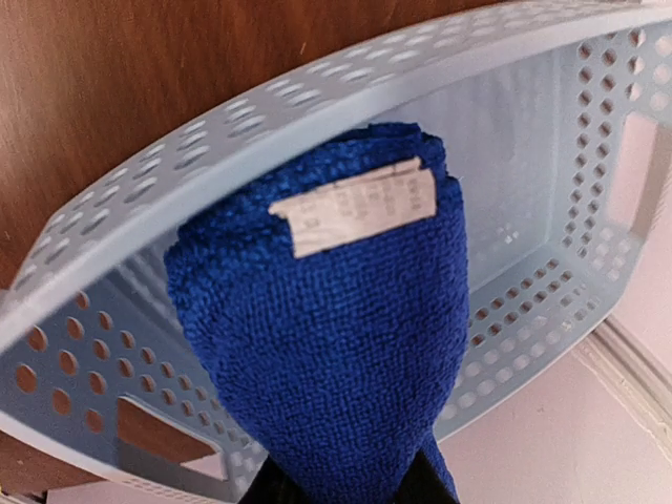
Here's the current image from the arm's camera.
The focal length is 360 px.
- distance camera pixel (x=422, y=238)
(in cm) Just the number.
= 6.3
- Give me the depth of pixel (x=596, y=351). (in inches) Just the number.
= 13.6
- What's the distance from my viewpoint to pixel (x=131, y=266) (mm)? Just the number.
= 135
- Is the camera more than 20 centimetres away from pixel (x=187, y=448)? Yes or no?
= yes
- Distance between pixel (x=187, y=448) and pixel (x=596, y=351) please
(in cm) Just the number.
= 45.7
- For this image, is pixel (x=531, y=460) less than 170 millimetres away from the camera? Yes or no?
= no
